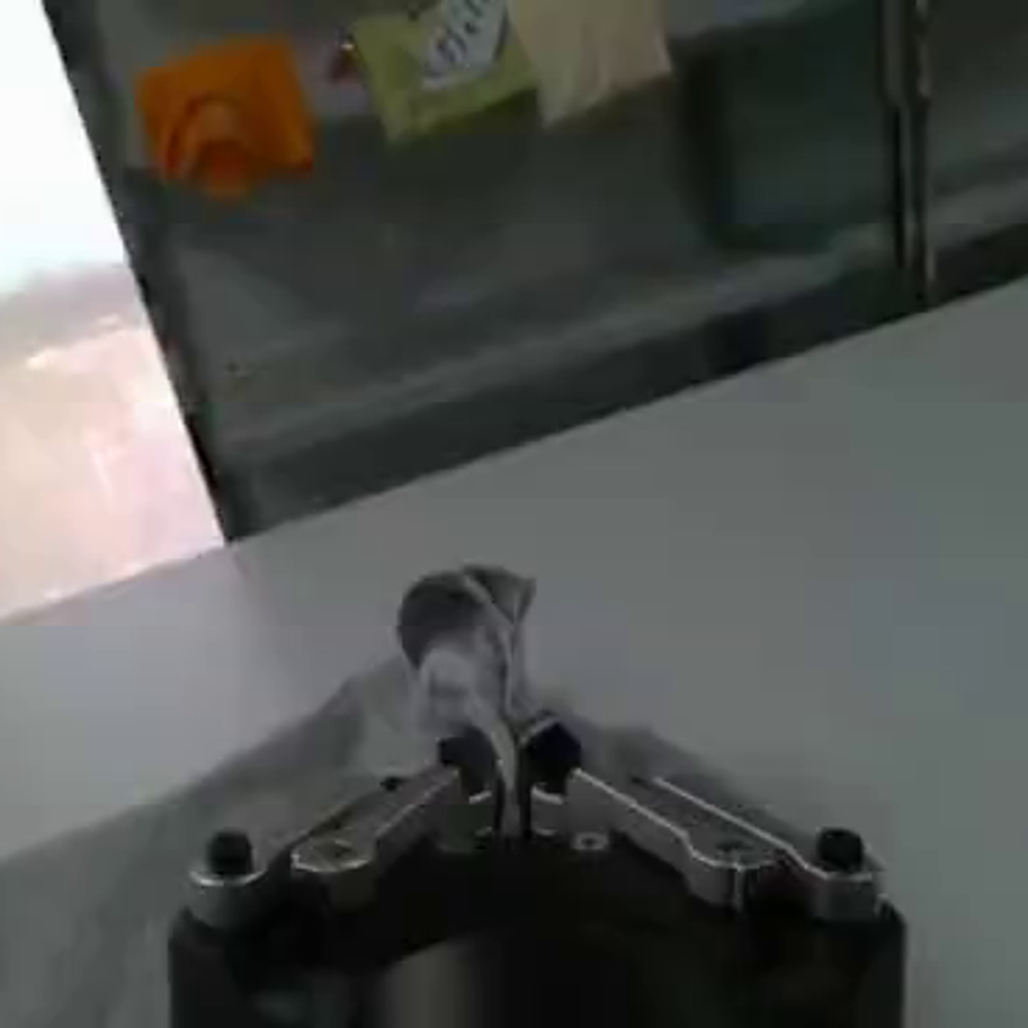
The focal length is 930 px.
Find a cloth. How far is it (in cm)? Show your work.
Location: (219, 101)
Endpoints: (149, 141), (303, 101)
Size in the image = √((303 - 149)² + (141 - 101)²) = 159 px
Physical size ≈ 17.8 cm
Distance = focal length · physical size / size in the image = 930 · 17.8 / 159 = 104.1 cm
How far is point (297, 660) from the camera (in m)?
0.45
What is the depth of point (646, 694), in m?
0.36
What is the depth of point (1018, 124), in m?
1.76
